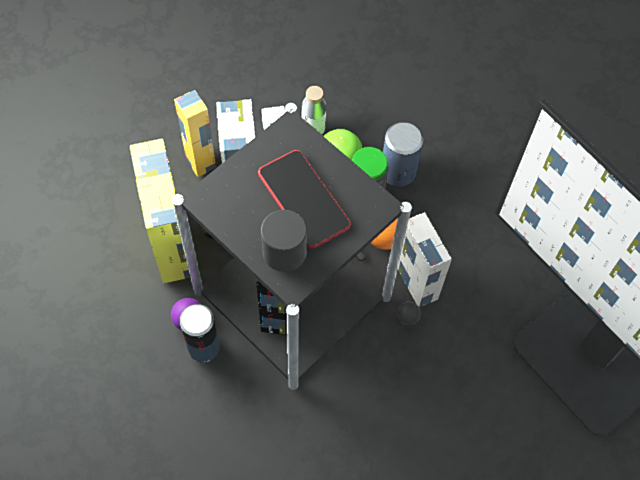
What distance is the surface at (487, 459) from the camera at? The depth is 5.1 ft.
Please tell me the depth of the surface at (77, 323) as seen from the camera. Its depth is about 5.4 ft.
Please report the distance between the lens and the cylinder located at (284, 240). That's 4.2 ft.
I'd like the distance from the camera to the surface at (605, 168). Approximately 4.1 ft.
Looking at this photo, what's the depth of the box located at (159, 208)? About 4.9 ft from the camera.
